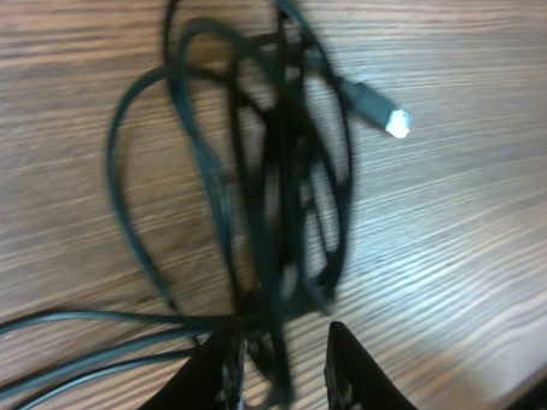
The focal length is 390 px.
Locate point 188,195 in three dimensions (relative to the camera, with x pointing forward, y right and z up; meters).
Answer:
(0.164, -0.035, 0.004)

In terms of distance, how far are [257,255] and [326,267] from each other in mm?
43

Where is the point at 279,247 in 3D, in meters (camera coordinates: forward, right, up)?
(0.183, 0.003, -0.020)

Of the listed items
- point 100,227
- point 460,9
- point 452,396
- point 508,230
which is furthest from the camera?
point 452,396

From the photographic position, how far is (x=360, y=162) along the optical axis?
0.663ft

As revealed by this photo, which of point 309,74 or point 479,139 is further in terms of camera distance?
point 479,139

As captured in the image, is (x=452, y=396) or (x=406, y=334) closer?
(x=406, y=334)

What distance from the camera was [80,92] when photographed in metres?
0.135

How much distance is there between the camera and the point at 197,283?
0.176m

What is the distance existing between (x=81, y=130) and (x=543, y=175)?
0.318 m

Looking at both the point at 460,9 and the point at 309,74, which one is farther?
the point at 460,9

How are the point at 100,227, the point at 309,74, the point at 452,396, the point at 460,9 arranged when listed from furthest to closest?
the point at 452,396 > the point at 460,9 > the point at 309,74 > the point at 100,227

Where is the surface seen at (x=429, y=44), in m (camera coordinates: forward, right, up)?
(0.204, 0.083, 0.086)

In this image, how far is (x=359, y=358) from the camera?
2.81 inches

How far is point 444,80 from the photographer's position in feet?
0.709

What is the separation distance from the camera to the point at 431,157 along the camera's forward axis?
0.747 ft

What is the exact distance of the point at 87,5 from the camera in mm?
130

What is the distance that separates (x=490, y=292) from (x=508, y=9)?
20.4 cm

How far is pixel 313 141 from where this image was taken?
177 millimetres

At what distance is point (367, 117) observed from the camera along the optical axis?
7.62 inches

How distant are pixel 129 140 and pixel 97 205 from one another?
2.7cm

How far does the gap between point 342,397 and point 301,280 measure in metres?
0.120

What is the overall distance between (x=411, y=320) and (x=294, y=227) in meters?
0.133
